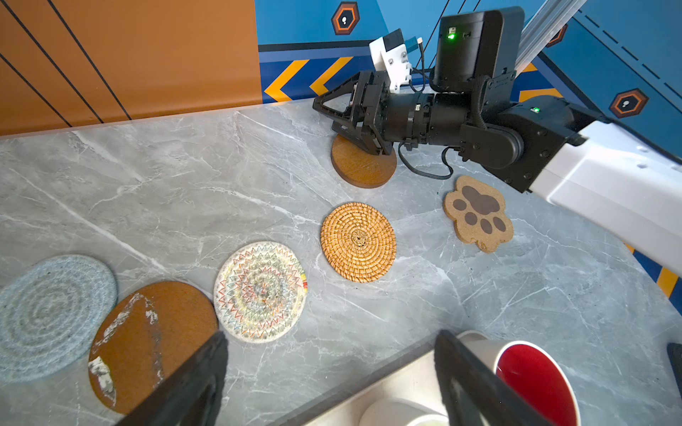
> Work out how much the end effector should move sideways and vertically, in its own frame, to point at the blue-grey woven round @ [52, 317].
To center the blue-grey woven round @ [52, 317] on the tool axis, the gripper moves 271 millimeters left and 106 millimeters down.
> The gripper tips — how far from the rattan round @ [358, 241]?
The rattan round @ [358, 241] is 237 millimeters away.
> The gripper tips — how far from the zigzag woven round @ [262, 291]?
The zigzag woven round @ [262, 291] is 205 millimeters away.
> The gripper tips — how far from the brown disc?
The brown disc is 240 millimeters away.
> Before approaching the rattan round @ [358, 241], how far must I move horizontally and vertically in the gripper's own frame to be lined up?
The sideways and vertical offset from the gripper's axis to the rattan round @ [358, 241] is 38 millimeters right and 98 millimeters down.
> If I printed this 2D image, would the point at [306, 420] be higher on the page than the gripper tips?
No.
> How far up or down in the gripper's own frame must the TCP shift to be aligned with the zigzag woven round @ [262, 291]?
The TCP, moving up or down in the gripper's own frame to center on the zigzag woven round @ [262, 291], needs to go 118 millimeters down.
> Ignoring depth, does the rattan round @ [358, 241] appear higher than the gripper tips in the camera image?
Yes.
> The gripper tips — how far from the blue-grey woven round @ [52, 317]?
The blue-grey woven round @ [52, 317] is 310 millimeters away.
